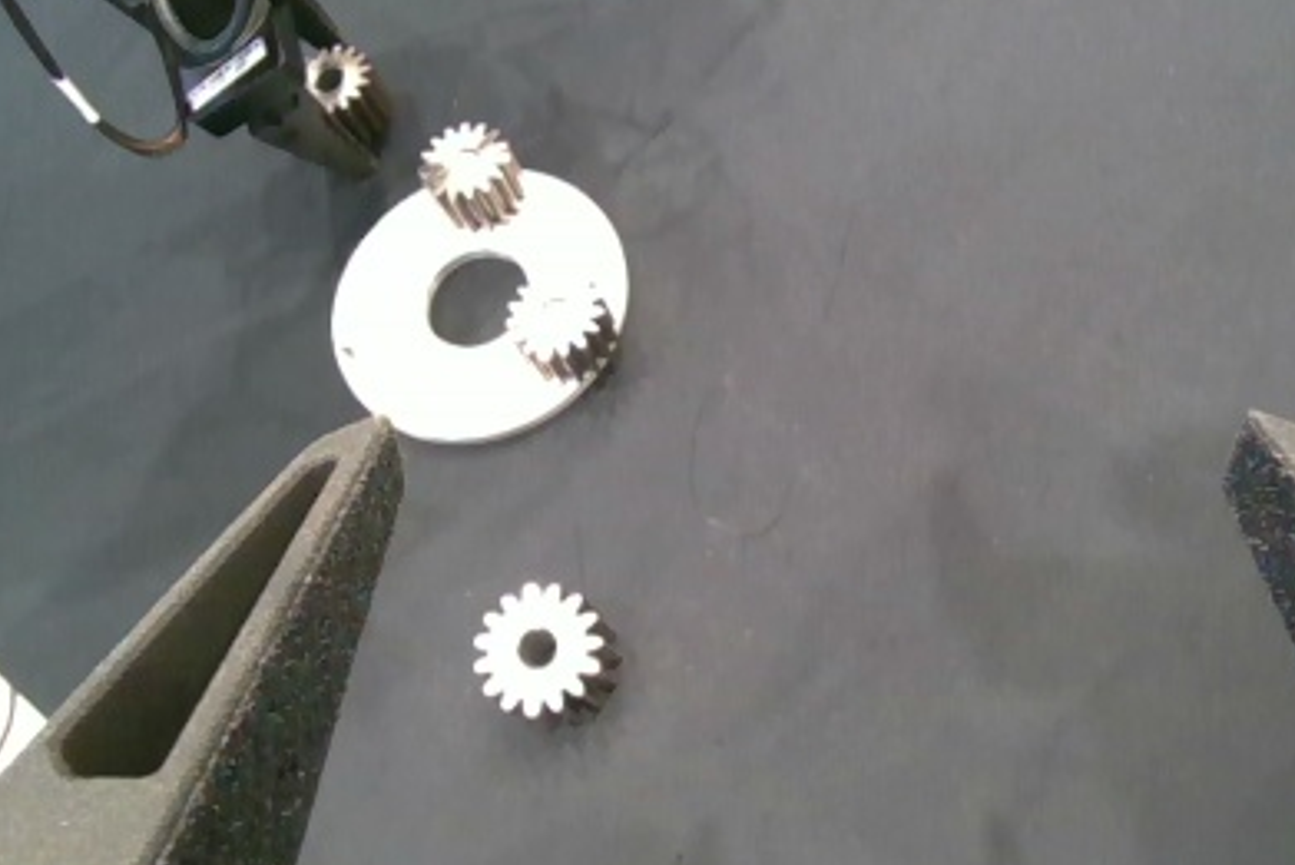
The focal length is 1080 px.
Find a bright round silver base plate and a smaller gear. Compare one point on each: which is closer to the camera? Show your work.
Bright round silver base plate: at (455, 396), depth: about 47.1 cm
Smaller gear: at (544, 644), depth: about 41.6 cm
Comparison: 41.6 < 47.1
Closer: smaller gear
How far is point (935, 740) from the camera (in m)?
0.402
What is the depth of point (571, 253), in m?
0.487
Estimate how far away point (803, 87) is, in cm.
50.9
